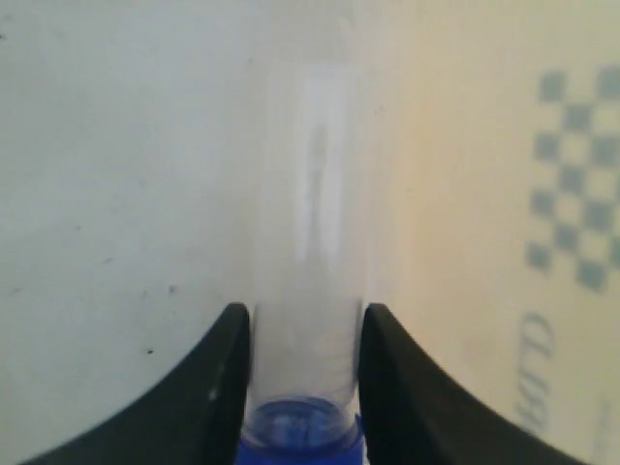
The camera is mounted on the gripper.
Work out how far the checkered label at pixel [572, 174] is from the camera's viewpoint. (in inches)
Roughly 3.7 in.
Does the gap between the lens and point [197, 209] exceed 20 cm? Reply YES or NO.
NO.
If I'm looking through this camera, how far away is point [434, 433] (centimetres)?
Roughly 6.5 cm.
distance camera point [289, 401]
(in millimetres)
Roughly 78 mm.
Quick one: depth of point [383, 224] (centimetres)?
Roughly 14.7 cm.
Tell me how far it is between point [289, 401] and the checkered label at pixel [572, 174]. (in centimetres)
Roughly 6.8 cm.
